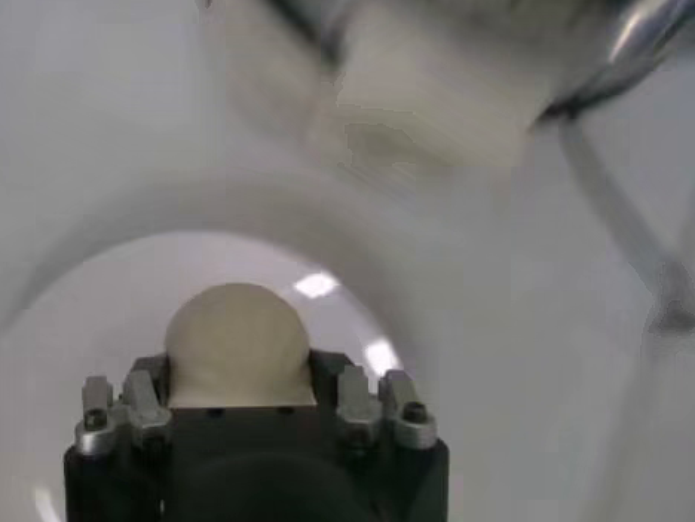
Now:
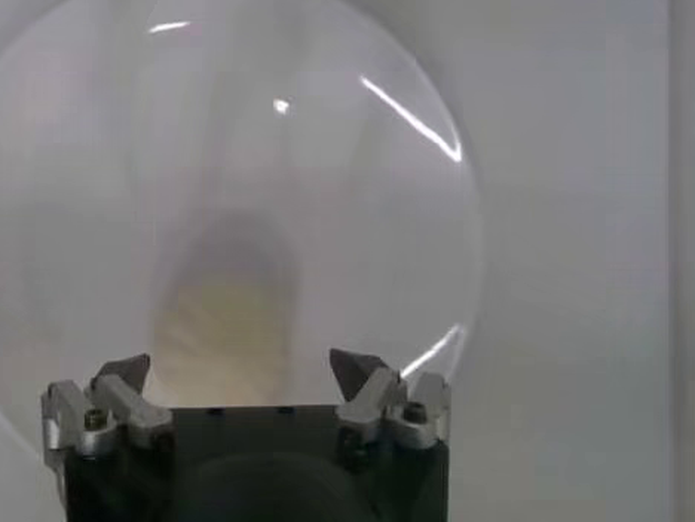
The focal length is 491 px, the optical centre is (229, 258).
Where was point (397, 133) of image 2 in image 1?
hidden
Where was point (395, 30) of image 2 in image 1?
[401, 318]
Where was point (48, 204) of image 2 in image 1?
[67, 386]
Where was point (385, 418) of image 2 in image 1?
on the gripper
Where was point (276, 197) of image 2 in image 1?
hidden
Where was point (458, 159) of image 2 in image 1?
hidden
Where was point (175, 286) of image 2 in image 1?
hidden
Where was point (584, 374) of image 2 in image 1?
out of view
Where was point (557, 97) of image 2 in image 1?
[519, 416]
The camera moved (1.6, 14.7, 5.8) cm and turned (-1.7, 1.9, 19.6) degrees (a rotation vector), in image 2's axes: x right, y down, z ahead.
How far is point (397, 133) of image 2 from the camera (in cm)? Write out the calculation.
Match in image 1: hidden, so can't triangulate
Depth by eye ~ 31.2 cm
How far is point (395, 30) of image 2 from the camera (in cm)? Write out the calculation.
Match in image 1: (401, 318)
Lens distortion: small
With the camera's turn undone = (401, 318) rotated by (1.7, -1.9, -19.6) degrees = (391, 245)
Shift in y = 245 - 30 = 215 px
Pixels from centre = 245 - 258 = -13 px
Depth = (focal length * move down - pixels from centre * move ahead) / shift = (491 * 14.7 - (-13) * 5.8) / 215 = (7217.7 - (-75.4)) / 215 = 7293.1 / 215 = 33.9 cm
